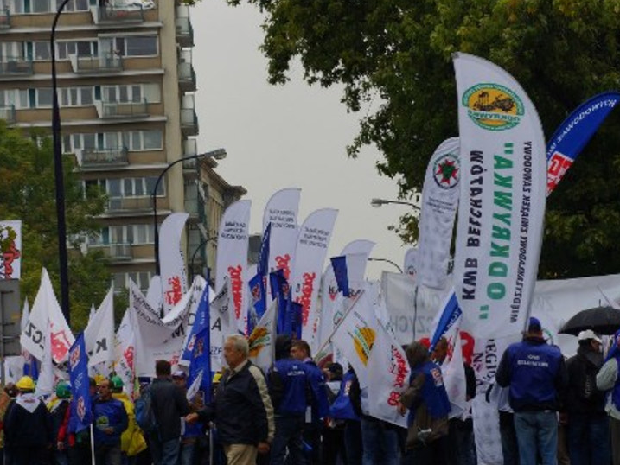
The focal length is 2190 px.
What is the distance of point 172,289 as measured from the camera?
3767cm

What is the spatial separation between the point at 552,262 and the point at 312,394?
19644 mm

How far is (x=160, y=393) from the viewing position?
86.7 feet

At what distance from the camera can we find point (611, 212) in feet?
128

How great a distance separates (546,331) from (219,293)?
4.36 metres

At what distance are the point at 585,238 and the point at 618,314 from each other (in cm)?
1100

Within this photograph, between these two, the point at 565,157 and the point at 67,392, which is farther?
the point at 67,392

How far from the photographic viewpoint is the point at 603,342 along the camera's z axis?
91.4 feet

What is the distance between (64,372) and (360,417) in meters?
7.95

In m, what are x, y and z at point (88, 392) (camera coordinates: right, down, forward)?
(-2.65, 1.92, 26.23)

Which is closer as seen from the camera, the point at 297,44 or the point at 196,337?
the point at 196,337

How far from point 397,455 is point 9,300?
26.1 feet

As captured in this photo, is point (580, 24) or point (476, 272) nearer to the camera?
point (476, 272)

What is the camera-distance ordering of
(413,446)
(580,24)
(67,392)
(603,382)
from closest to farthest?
(413,446)
(603,382)
(67,392)
(580,24)

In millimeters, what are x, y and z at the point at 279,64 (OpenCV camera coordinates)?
(-628, -3487, 45353)

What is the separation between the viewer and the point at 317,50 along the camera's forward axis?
44.3 metres

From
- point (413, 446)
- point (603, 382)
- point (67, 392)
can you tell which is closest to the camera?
point (413, 446)

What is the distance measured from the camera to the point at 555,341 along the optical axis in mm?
27900

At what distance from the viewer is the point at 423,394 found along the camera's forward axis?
18.8m

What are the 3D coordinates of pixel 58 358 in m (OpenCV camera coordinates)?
(-3.45, 1.72, 30.07)

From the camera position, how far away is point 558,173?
23.4 m

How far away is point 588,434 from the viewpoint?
24018 mm

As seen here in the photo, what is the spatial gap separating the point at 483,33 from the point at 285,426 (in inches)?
681
